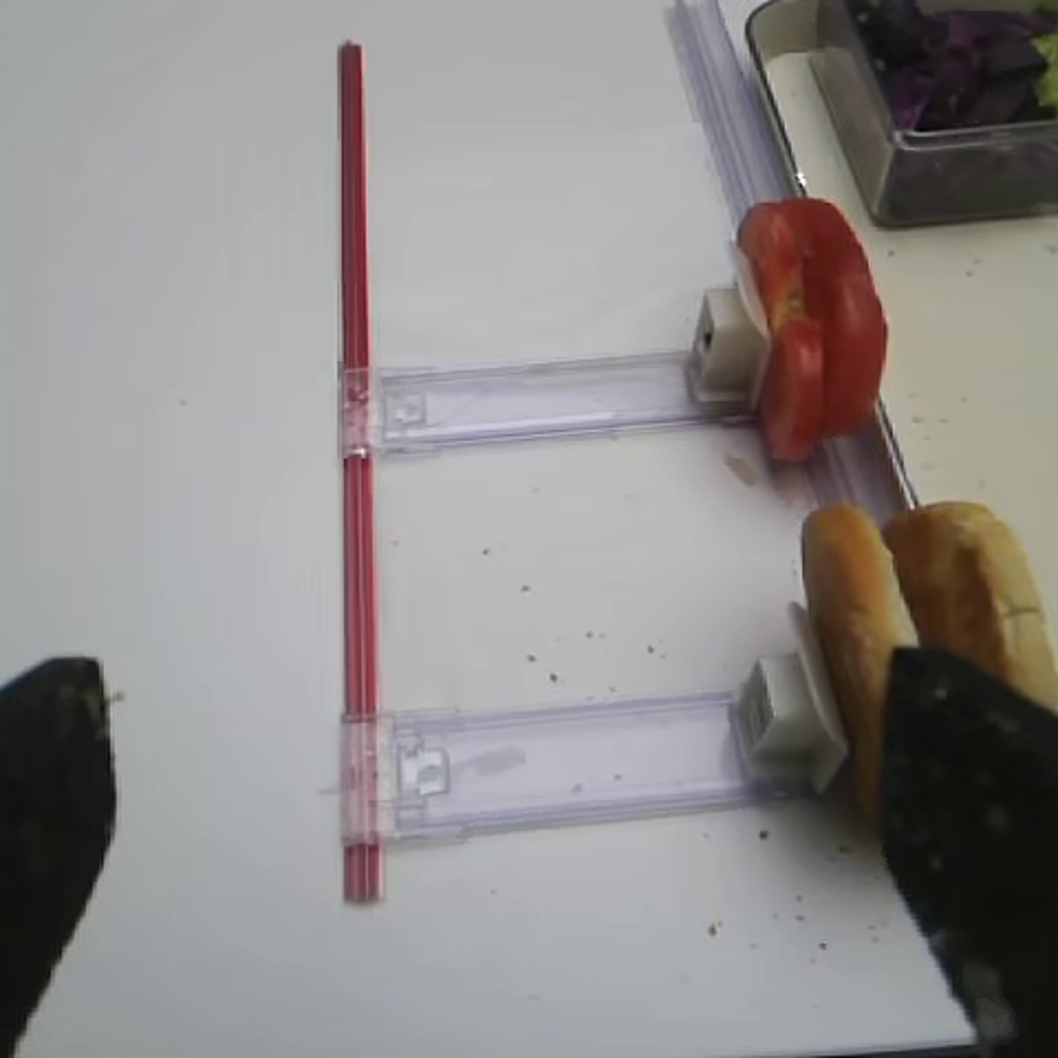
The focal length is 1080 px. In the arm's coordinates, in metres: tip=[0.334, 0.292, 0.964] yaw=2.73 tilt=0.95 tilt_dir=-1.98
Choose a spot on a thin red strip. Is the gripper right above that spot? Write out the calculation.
Thin red strip: pixel (351, 441)
Going straight down, the gripper lands at: (493, 1002)
Offset right in the picture ≈ -0.051 m
Offset up in the picture ≈ 0.188 m
Picture right, in the arm's axes = (cos(yaw), sin(yaw)) = (cos(2.73), sin(2.73)) = (-0.916, 0.400)
Picture up, in the arm's axes = (-sin(yaw), cos(yaw)) = (-0.400, -0.916)
Move = offset right * picture right + offset up * picture up = -0.051 * (-0.916, 0.400) + 0.188 * (-0.400, -0.916) = (-0.028, -0.193) m
New position = tip + move = (0.334, 0.292) + (-0.028, -0.193) = (0.306, 0.099) m
Distance to move = sqrt((-0.028)^2 + (-0.193)^2) = 0.195 m
Lined up (within 0.02 m)? 0.195 >= 0.02, so no
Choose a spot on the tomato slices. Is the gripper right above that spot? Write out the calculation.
Tomato slices: pixel (818, 320)
Going straight down, the gripper lands at: (493, 1002)
Offset right in the picture ≈ 0.107 m
Offset up in the picture ≈ 0.190 m
Picture right, in the arm's axes = (cos(yaw), sin(yaw)) = (cos(2.73), sin(2.73)) = (-0.916, 0.400)
Picture up, in the arm's axes = (-sin(yaw), cos(yaw)) = (-0.400, -0.916)
Move = offset right * picture right + offset up * picture up = 0.107 * (-0.916, 0.400) + 0.190 * (-0.400, -0.916) = (-0.174, -0.131) m
New position = tip + move = (0.334, 0.292) + (-0.174, -0.131) = (0.160, 0.161) m
Distance to move = sqrt((-0.174)^2 + (-0.131)^2) = 0.218 m
Lined up (within 0.02 m)? 0.218 >= 0.02, so no
